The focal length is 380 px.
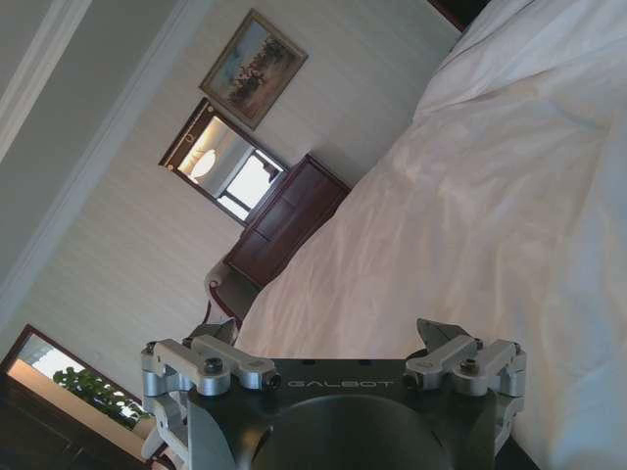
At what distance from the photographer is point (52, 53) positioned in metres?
2.36

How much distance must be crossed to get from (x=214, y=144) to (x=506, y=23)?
2.95 metres

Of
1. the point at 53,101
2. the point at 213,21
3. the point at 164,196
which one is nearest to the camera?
the point at 53,101

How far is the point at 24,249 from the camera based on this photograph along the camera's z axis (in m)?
3.55

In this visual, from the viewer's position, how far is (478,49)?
0.84 metres

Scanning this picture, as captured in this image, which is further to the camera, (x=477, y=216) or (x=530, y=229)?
(x=477, y=216)

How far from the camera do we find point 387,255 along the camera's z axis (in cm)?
68.0

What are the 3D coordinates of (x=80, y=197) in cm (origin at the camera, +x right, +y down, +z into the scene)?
(-212.6, -38.7, 355.8)

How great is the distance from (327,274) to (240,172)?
8.820 feet

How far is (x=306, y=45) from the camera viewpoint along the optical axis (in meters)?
3.18

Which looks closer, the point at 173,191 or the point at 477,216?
the point at 477,216

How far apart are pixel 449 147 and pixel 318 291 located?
42.4 centimetres

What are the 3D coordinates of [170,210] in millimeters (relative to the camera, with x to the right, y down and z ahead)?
(-1287, -268, 3583)

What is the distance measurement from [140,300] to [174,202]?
3.533 feet

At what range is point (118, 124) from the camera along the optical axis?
337.1cm

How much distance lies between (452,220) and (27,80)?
2861 millimetres

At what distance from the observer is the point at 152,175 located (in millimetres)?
3508

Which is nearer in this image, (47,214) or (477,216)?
(477,216)

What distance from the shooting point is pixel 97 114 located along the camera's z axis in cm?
314.9

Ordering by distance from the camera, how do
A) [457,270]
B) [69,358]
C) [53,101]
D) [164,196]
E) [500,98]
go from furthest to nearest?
[69,358], [164,196], [53,101], [500,98], [457,270]

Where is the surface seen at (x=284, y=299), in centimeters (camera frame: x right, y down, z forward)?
(-7.1, 18.0, 114.2)

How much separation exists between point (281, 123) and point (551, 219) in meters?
3.17

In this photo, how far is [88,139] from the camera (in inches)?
128.91
